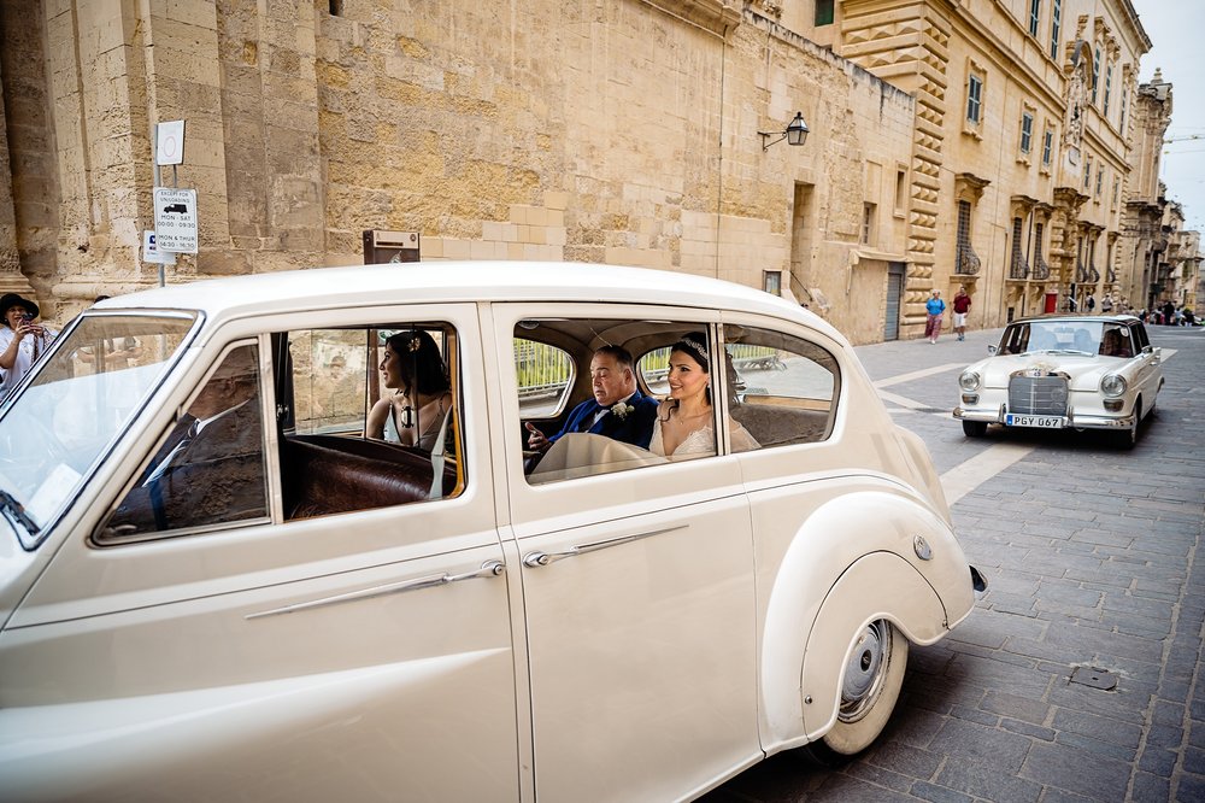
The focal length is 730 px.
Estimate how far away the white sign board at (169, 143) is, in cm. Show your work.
Opposite edges: (169, 120), (168, 166)
Physical size ~ 37.2 cm
Size in pixels = sqrt((169 - 168)**2 + (166 - 120)**2) = 46 px
Distance = focal length * physical size / size in pixels = 730 * 37.2 / 46 = 590.3 cm
